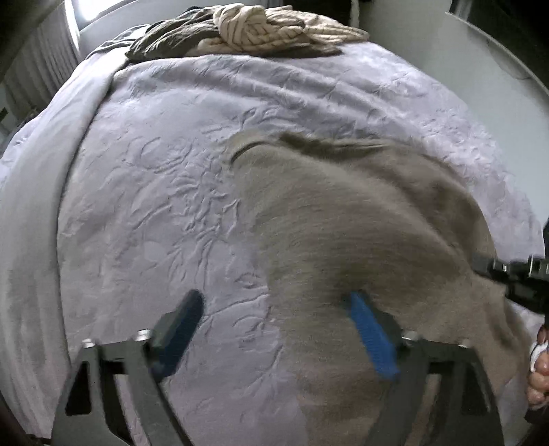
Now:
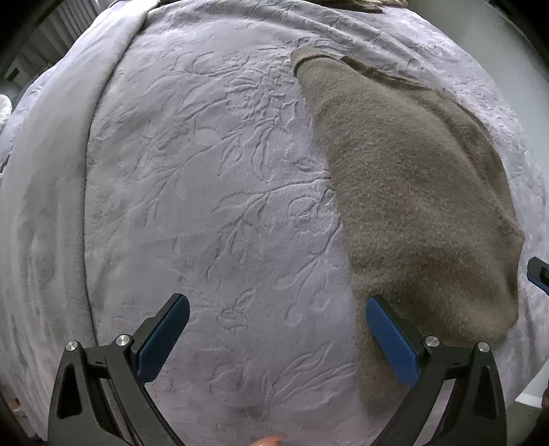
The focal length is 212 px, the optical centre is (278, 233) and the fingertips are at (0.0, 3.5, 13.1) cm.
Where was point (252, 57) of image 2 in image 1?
[195, 144]
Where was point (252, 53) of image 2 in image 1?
[195, 139]
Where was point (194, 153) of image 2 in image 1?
[143, 269]
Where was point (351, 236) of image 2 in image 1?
[296, 351]
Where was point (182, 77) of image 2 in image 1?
[130, 172]
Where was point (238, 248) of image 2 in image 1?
[192, 366]
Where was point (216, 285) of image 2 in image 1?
[179, 393]
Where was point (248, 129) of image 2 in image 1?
[190, 243]
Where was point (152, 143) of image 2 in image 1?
[109, 250]
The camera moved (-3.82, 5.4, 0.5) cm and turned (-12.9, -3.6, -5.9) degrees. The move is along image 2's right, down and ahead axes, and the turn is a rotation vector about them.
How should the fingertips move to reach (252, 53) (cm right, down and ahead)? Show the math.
In image 1: (195, 139)
Lens distortion: too large to triangulate
Depth by eye ≈ 18.8 cm
Right of the camera ≈ -3.2 cm
Down from the camera ≈ -21.9 cm
From the fingertips = (right, down, depth) - fingertips = (-3.2, -21.9, 18.8) - (0.0, 3.5, 13.1) = (-3.2, -25.4, 5.7) cm
If I closed now, would that point be between the fingertips? no
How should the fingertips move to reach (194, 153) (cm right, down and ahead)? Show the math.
In image 1: (143, 269)
Lens distortion: too large to triangulate
Depth by eye ≈ 17.0 cm
Right of the camera ≈ -7.6 cm
Down from the camera ≈ -7.2 cm
From the fingertips = (right, down, depth) - fingertips = (-7.6, -7.2, 17.0) - (0.0, 3.5, 13.1) = (-7.6, -10.7, 3.9) cm
If I closed now, would that point be between the fingertips? no
